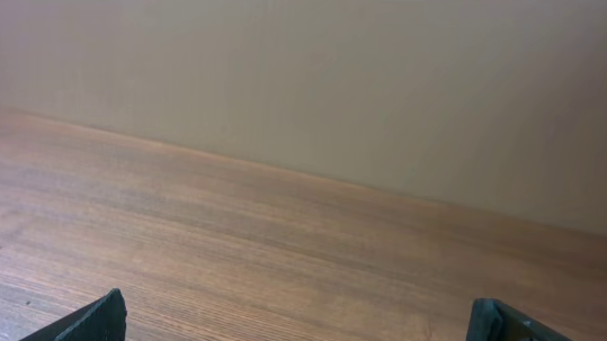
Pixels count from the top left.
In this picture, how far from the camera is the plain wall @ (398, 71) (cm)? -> 56.2 centimeters
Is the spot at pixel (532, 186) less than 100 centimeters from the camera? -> yes
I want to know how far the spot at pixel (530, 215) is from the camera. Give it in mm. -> 601 millimeters
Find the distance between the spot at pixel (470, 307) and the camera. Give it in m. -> 0.383 meters
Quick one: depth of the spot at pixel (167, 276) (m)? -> 0.363 meters
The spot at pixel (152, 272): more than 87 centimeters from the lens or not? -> no
